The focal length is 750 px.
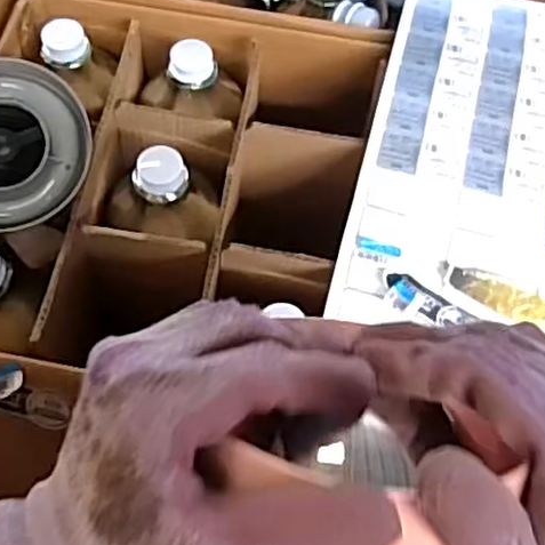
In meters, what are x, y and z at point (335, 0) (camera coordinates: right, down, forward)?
(0.064, -0.280, 0.744)

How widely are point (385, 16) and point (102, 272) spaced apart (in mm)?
365

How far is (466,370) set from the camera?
0.26 meters

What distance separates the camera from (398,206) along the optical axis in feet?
2.02

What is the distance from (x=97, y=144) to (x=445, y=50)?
32.4 centimetres

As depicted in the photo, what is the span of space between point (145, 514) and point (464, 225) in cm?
44.3

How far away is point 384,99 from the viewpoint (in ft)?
2.14

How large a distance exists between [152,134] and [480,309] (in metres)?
0.32

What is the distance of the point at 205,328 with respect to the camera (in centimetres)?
26.3

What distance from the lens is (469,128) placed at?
0.65 m

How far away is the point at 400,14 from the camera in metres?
0.70

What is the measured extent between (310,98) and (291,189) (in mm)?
109

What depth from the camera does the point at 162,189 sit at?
62.9cm

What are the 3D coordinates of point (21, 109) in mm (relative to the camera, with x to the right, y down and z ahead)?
(-202, -132, 587)

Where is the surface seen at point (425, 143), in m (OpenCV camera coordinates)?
(0.130, -0.112, 0.637)

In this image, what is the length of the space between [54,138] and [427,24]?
35.3cm

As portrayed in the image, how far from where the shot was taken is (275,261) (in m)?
0.60

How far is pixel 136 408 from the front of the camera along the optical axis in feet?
0.77
